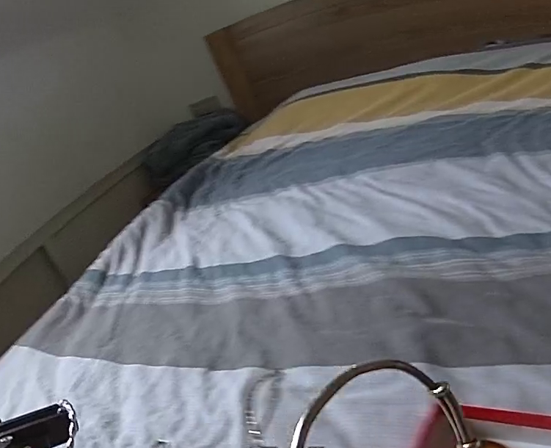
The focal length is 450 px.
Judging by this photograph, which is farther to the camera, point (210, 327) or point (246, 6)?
point (246, 6)

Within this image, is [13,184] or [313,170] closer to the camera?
[313,170]

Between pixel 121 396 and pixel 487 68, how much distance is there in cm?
135.6

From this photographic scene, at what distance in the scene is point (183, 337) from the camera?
2.188 ft

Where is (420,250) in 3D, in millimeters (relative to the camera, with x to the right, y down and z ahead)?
(207, 33, 623)

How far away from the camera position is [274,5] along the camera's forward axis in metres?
1.79

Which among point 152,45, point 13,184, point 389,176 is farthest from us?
point 152,45

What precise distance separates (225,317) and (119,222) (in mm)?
1451

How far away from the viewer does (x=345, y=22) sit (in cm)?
168.5

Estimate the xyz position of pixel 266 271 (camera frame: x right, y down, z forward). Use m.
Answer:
(-0.015, 0.078, 0.746)

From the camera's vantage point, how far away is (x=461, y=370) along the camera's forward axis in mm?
403

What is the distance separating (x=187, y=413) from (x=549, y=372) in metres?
0.41

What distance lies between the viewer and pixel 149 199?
2.13m

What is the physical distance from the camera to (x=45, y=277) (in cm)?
159.2

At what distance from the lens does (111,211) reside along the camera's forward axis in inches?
75.95

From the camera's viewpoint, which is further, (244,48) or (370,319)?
(244,48)

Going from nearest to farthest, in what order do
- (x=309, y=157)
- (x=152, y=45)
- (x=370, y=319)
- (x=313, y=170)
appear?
(x=370, y=319) < (x=313, y=170) < (x=309, y=157) < (x=152, y=45)

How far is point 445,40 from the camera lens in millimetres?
1554

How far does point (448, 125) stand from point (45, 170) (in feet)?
4.78

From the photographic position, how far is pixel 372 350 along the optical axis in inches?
18.73

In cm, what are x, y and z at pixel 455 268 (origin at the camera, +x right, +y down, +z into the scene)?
(23.4, 5.0, 55.7)

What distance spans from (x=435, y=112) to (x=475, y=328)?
3.039 feet
